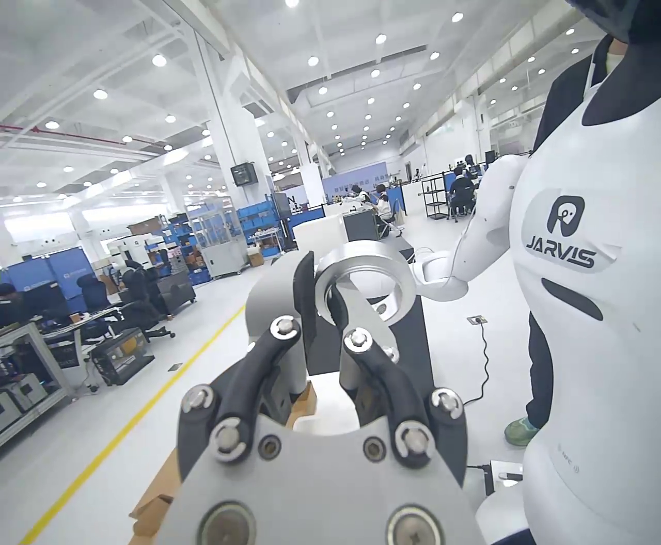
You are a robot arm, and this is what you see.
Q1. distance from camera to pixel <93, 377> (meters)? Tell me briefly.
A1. Pixel <93, 377> has a depth from the camera of 2.513m.

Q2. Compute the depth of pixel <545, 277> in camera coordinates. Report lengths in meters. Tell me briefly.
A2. The distance from the camera to pixel <545, 277> is 0.225m.

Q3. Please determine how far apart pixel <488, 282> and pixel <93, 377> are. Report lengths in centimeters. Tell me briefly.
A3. The actual distance between pixel <488, 282> and pixel <93, 377> is close to 438.5cm.

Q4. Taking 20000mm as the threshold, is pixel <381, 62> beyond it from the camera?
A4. no

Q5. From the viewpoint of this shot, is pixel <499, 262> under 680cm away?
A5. yes

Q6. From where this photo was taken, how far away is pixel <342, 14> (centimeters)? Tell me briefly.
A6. Looking through the camera, pixel <342, 14> is about 533.0cm away.

